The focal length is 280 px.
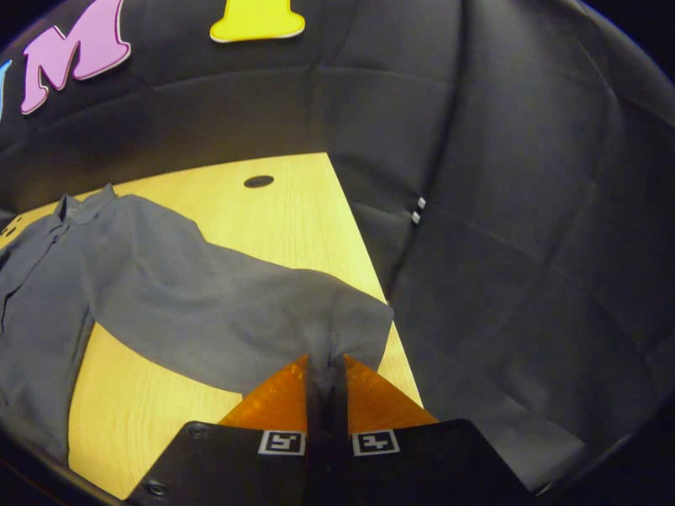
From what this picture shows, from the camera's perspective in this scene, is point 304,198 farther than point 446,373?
No

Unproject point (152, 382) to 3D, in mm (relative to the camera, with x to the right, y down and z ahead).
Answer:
(-145, 119, 155)

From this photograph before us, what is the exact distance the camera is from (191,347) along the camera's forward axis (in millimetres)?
174

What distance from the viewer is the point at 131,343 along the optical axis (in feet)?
0.576

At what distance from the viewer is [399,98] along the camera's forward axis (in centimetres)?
44.0

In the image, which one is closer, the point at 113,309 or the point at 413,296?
the point at 113,309

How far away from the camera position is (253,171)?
0.493 meters

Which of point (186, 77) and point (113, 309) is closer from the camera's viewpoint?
point (113, 309)

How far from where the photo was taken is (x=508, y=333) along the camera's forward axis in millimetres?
463

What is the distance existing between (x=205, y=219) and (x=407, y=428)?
384mm

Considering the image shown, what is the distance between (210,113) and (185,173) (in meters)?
0.162

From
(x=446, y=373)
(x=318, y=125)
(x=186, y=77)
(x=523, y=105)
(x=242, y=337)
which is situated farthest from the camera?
(x=446, y=373)

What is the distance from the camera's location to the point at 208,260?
0.254 m

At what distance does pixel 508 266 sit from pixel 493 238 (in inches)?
2.65

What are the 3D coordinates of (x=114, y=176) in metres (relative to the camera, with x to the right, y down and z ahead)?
(-0.541, -0.210, 0.468)

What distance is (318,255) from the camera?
1.007ft

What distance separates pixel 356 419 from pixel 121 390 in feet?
0.681

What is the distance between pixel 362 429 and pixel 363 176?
1.893ft

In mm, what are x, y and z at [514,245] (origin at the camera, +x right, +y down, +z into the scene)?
(319, -14, 415)

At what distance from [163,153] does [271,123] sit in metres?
0.254

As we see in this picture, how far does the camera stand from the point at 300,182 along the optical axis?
0.452 meters

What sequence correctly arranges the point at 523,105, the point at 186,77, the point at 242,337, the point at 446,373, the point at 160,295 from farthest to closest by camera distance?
the point at 446,373 → the point at 186,77 → the point at 523,105 → the point at 160,295 → the point at 242,337

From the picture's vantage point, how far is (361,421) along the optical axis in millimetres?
77
